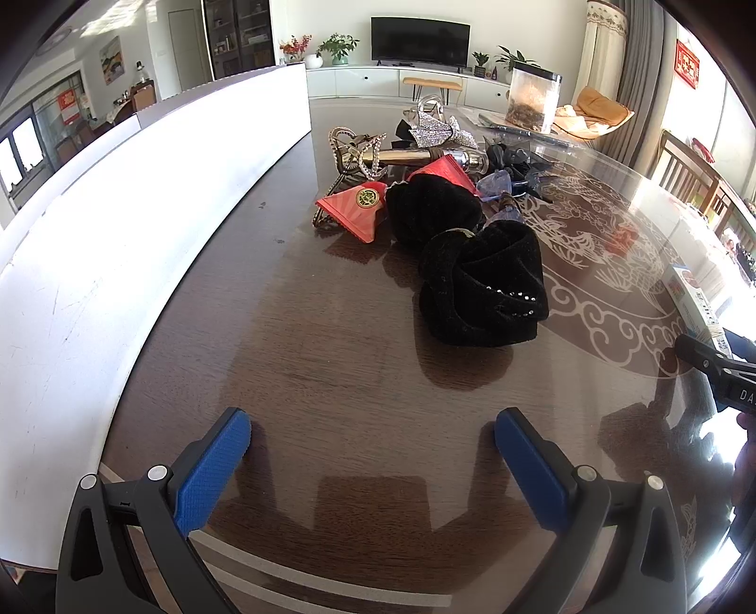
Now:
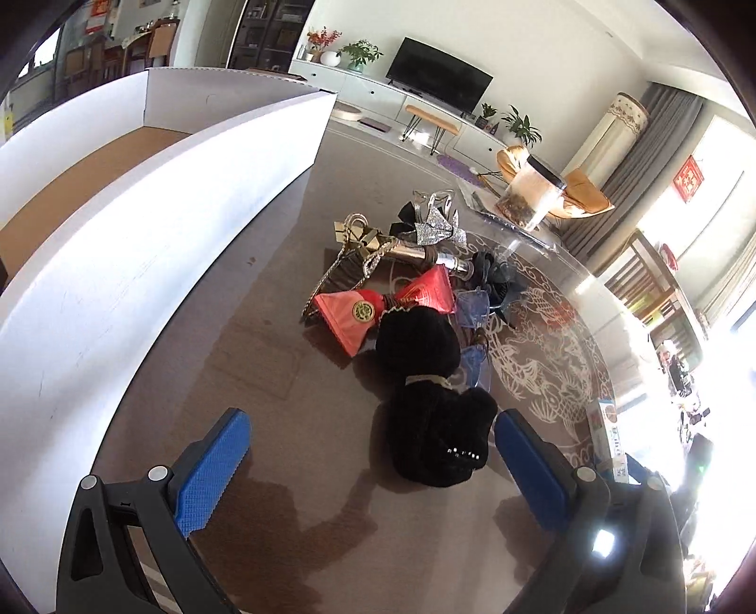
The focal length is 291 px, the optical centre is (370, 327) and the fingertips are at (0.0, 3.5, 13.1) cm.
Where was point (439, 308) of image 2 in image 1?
[448, 179]
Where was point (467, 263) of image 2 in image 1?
[479, 156]
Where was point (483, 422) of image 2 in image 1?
[522, 255]
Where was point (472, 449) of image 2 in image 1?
[522, 288]
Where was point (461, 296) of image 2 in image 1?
[482, 183]
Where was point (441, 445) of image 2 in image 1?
[475, 285]
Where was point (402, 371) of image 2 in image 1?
[421, 242]
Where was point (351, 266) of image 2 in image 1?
[355, 178]
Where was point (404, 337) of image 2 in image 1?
[412, 207]
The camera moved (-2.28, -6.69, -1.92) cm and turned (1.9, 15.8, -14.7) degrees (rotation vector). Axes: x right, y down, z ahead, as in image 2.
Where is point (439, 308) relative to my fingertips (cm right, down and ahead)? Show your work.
Same point in image 1: (448, 179)
Lens distortion: too large to triangulate
Depth by eye ≈ 21.8 cm
Right of the camera ≈ 5.3 cm
Down from the camera ≈ -1.5 cm
From the fingertips = (right, down, depth) - fingertips = (5.3, -1.5, 21.8) - (0.0, 3.5, 13.1) = (5.3, -5.0, 8.7) cm
If I closed now, would that point be between the fingertips? no
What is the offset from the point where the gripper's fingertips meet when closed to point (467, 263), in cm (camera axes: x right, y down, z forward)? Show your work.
Same point in image 1: (479, 156)
Lens distortion: too large to triangulate
Depth by eye ≈ 27.7 cm
Right of the camera ≈ 9.7 cm
Down from the camera ≈ -6.5 cm
From the fingertips = (right, down, depth) - fingertips = (9.7, -6.5, 27.7) - (0.0, 3.5, 13.1) = (9.7, -10.0, 14.6) cm
If I closed now, would that point be between the fingertips? no
